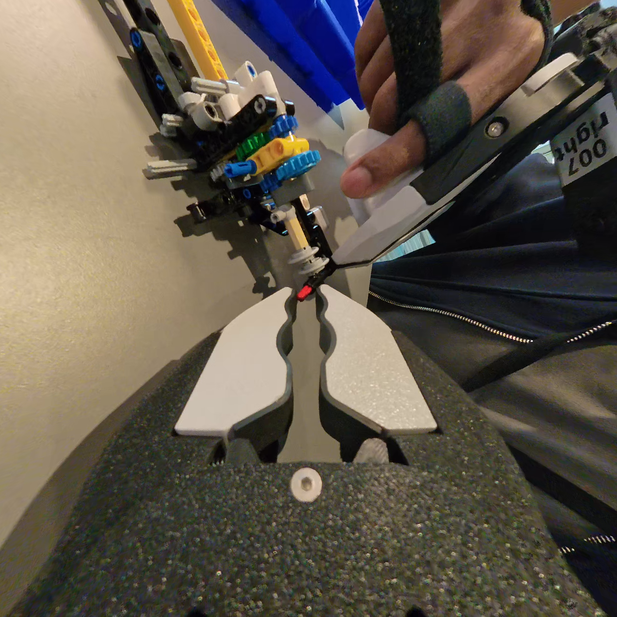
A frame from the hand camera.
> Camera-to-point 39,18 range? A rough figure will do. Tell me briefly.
The image puts point 39,18 at a depth of 4 in.
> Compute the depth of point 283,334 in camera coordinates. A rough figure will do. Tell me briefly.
Looking through the camera, point 283,334 is about 4 in away.
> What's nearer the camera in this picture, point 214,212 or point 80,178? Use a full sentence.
Comparing how far point 214,212 and point 80,178 are from the camera, the nearer is point 80,178.
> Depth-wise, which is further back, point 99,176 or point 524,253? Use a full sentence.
Ranking point 99,176 and point 524,253 by depth, the farther comes out as point 524,253.
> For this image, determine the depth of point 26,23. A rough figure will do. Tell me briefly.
Point 26,23 appears at a camera distance of 4 in.
